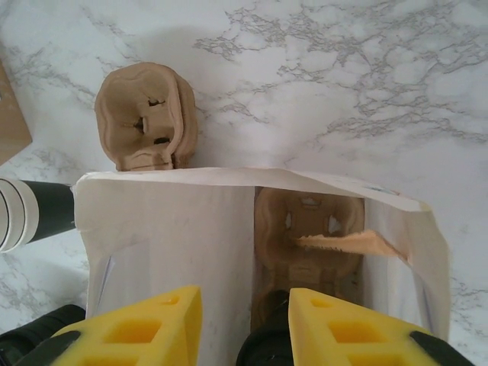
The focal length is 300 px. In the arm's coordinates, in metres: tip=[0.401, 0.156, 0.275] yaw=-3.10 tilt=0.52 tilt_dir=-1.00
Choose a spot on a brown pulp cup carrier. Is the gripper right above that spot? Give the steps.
Brown pulp cup carrier: at (309, 229)
Spot straight below the gripper: (311, 220)
Error right in the picture: about -0.002 m
Error up in the picture: about -0.010 m
Picture right, in the arm's axes = (cos(yaw), sin(yaw)) = (cos(-3.10), sin(-3.10)) = (-0.999, -0.042)
Picture up, in the arm's axes = (-sin(yaw), cos(yaw)) = (0.042, -0.999)
Move = error right * picture right + error up * picture up = -0.002 * (-0.999, -0.042) + (-0.010) * (0.042, -0.999) = (0.002, 0.010) m
Goal = tip + move = (0.401, 0.156) + (0.002, 0.010) = (0.403, 0.166) m
Distance to move = sqrt(0.002^2 + 0.010^2) = 0.010 m
Lined up (within 0.02 m)? 0.010 < 0.02, so yes
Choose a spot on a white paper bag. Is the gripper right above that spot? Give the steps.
White paper bag: at (168, 236)
Spot straight below the gripper: (311, 220)
Error right in the picture: about -0.059 m
Error up in the picture: about 0.009 m (as if seen from straight overhead; perspective puts the point's pixel below the landing spot)
Picture right, in the arm's axes = (cos(yaw), sin(yaw)) = (cos(-3.10), sin(-3.10)) = (-0.999, -0.042)
Picture up, in the arm's axes = (-sin(yaw), cos(yaw)) = (0.042, -0.999)
Move = error right * picture right + error up * picture up = -0.059 * (-0.999, -0.042) + 0.009 * (0.042, -0.999) = (0.059, -0.007) m
Goal = tip + move = (0.401, 0.156) + (0.059, -0.007) = (0.460, 0.149) m
Distance to move = sqrt(0.059^2 + (-0.007)^2) = 0.059 m
Lined up (within 0.02 m)? 0.059 >= 0.02, so no
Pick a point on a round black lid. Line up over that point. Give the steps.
Round black lid: at (268, 354)
Spot straight below the gripper: (311, 220)
Error right in the picture: about -0.022 m
Error up in the picture: about -0.089 m
Picture right, in the arm's axes = (cos(yaw), sin(yaw)) = (cos(-3.10), sin(-3.10)) = (-0.999, -0.042)
Picture up, in the arm's axes = (-sin(yaw), cos(yaw)) = (0.042, -0.999)
Move = error right * picture right + error up * picture up = -0.022 * (-0.999, -0.042) + (-0.089) * (0.042, -0.999) = (0.018, 0.090) m
Goal = tip + move = (0.401, 0.156) + (0.018, 0.090) = (0.419, 0.246) m
Distance to move = sqrt(0.018^2 + 0.090^2) = 0.092 m
Lined up before moving (within 0.02 m)? 0.092 >= 0.02, so no
